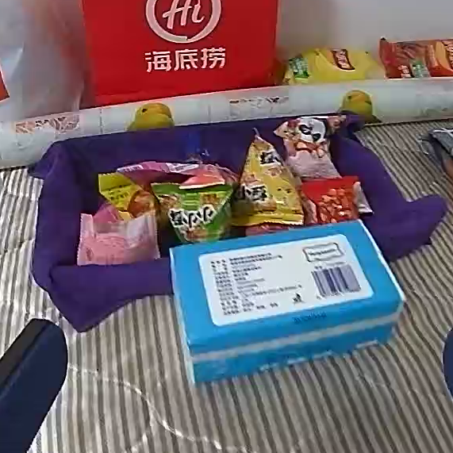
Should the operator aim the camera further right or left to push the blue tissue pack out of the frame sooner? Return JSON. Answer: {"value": "left"}
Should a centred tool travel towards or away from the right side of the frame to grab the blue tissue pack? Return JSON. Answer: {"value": "towards"}
